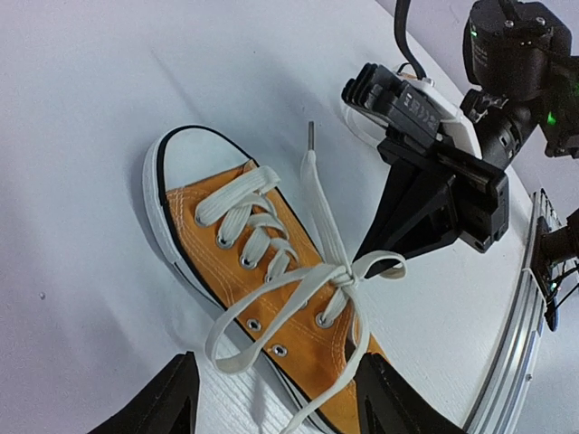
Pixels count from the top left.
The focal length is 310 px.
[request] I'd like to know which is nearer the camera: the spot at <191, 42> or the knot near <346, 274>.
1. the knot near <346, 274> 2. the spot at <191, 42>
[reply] 1.
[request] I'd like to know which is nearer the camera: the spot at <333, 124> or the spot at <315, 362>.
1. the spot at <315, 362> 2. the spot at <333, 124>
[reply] 1.
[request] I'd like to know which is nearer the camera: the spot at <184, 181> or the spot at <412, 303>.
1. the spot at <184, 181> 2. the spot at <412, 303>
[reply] 1.
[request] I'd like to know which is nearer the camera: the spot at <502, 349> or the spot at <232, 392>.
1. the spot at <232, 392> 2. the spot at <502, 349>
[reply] 1.
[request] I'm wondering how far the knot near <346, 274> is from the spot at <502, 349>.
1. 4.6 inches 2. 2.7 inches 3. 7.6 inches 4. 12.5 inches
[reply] 4.
